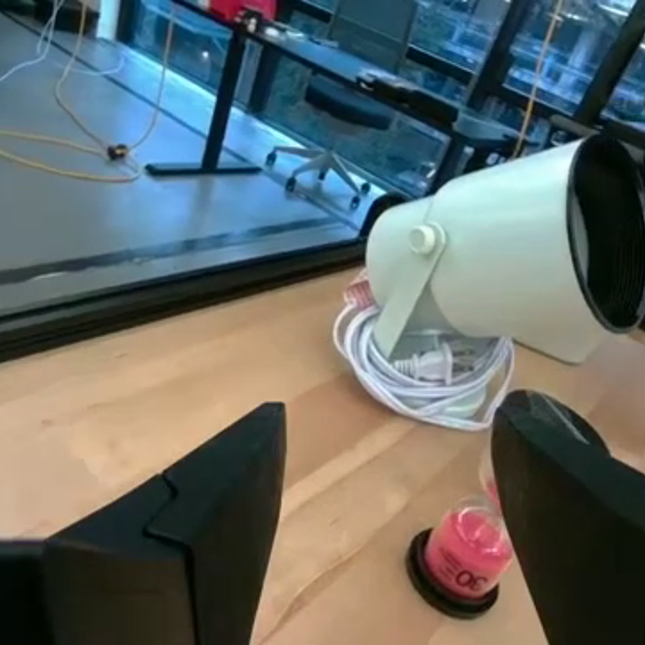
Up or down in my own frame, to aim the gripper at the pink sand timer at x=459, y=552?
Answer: Down.
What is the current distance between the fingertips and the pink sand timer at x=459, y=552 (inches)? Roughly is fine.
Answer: 7 inches.
